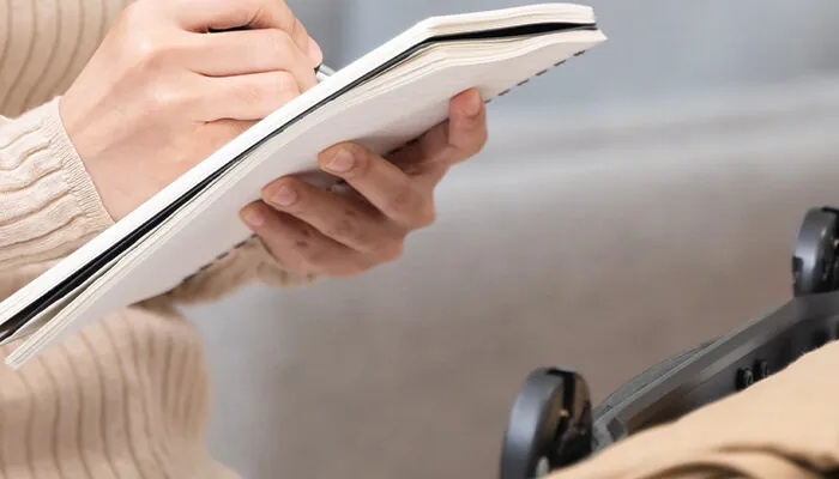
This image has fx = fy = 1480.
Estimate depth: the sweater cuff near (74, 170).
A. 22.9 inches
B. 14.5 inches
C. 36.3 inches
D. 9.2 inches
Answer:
A
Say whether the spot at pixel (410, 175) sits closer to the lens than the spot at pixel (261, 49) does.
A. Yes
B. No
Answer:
B
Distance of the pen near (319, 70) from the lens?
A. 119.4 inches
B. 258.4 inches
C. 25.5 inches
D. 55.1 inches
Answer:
C
